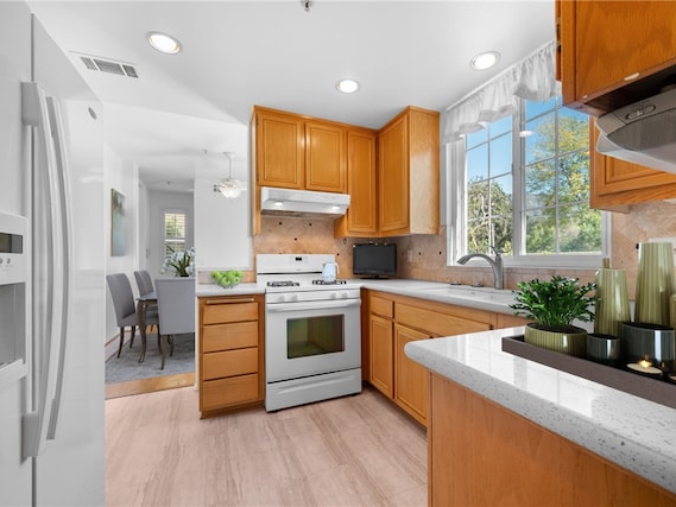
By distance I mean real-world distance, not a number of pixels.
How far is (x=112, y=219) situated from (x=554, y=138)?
15.7 feet

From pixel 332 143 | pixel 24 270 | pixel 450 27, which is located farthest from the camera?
pixel 332 143

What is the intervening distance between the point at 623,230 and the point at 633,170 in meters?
0.46

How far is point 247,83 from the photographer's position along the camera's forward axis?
2311 millimetres

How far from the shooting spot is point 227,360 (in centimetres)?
232

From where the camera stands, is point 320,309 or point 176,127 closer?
point 320,309

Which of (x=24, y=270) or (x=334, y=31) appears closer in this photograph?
(x=24, y=270)

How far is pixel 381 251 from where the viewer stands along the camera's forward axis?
10.2 feet

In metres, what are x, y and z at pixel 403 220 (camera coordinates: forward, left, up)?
(2.71, -0.58, 0.29)

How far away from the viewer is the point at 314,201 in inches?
106

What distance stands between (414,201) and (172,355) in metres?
3.19

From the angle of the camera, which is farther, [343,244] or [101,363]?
[343,244]

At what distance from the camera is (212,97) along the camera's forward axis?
2527 mm

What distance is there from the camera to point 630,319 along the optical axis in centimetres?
62

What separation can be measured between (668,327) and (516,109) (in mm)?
1926

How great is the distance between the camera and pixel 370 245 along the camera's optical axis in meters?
3.16

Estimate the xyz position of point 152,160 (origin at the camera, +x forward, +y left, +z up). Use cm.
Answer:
(465, 267, 134)

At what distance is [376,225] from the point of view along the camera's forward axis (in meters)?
3.12

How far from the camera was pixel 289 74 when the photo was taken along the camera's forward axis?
2178mm

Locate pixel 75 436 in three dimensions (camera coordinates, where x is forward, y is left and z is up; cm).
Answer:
(94, 76, -53)

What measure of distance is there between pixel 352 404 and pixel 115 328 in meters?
3.83

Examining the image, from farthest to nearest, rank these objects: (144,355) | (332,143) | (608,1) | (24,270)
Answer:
1. (144,355)
2. (332,143)
3. (24,270)
4. (608,1)

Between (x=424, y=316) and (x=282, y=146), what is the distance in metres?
1.87
